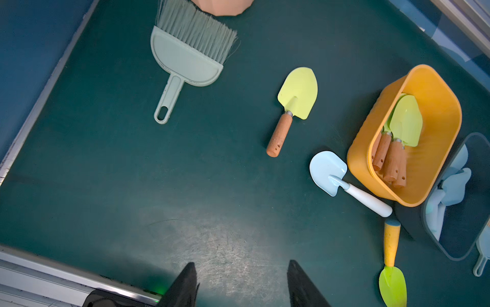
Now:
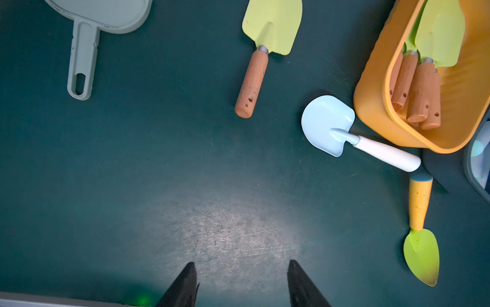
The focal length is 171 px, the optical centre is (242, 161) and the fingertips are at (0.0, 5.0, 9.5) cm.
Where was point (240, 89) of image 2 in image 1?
[271, 137]
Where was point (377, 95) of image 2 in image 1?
[363, 157]
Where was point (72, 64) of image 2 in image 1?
[161, 99]
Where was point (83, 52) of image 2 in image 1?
[170, 93]
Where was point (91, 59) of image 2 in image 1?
[174, 99]
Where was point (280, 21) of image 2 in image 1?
[302, 97]
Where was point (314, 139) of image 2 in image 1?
[317, 180]
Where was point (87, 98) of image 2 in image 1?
[164, 123]
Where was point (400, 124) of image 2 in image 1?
[377, 180]
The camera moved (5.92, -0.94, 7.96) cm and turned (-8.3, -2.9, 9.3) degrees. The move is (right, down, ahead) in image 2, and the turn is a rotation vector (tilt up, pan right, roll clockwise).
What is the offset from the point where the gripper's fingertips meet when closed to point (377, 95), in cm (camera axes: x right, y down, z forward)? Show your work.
In image 1: (363, 157)
Lens distortion: small, but non-square pixels can throw off triangulation
Depth by eye ≈ 21.1 cm
Right of the camera ≈ 16.7 cm
Down from the camera ≈ -7.7 cm
From the fingertips = (right, down, depth) - fingertips = (16.7, -7.7, 21.1) - (0.0, 5.0, 9.5) = (16.7, -12.7, 11.6) cm
Between the fingers? no
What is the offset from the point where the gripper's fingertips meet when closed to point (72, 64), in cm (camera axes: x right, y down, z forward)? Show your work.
In image 1: (161, 99)
Lens distortion: small
Without the rotation = (161, 99) rotated by (8.3, 2.9, -9.3) degrees = (156, 85)
Parallax in x = 156 - 72 = 84 px
Pixels from centre = 156 - 242 = -86 px
Depth = (focal length · move right - pixels from centre · move ahead) / parallax = (171 · 5.92 - (-86) · 7.96) / 84 = (1012.32 - (-684.56)) / 84 = 1696.88 / 84 = 20.2 cm
Right of the camera ≈ -20.1 cm
Down from the camera ≈ -10.9 cm
From the fingertips = (right, down, depth) - fingertips = (-20.1, -10.9, 20.2) - (0.0, 5.0, 9.5) = (-20.1, -15.9, 10.7) cm
Between the fingers? no
